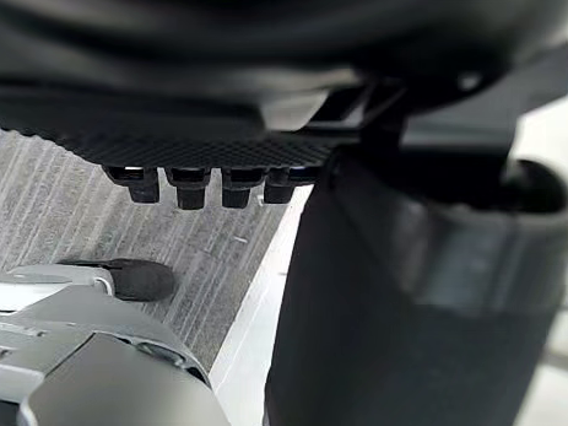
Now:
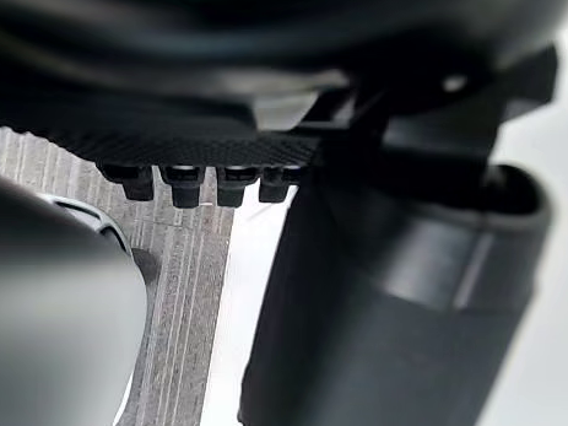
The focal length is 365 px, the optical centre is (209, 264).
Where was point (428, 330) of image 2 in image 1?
on the gripper
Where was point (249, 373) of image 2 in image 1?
on the gripper
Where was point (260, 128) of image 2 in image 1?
on the gripper
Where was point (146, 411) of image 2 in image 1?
hidden
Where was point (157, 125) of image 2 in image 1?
on the gripper
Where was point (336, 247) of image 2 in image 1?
on the gripper
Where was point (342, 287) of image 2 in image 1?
on the gripper
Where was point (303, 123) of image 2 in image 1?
on the gripper
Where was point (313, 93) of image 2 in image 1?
on the gripper
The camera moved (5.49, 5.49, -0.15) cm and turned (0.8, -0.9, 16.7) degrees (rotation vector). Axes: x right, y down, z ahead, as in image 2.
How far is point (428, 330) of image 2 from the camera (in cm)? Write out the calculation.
Same point in image 1: it moves with the camera, so can't triangulate
Depth ≈ 4.4 cm
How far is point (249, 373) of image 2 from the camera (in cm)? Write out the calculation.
Same point in image 1: it moves with the camera, so can't triangulate
Depth ≈ 7.8 cm
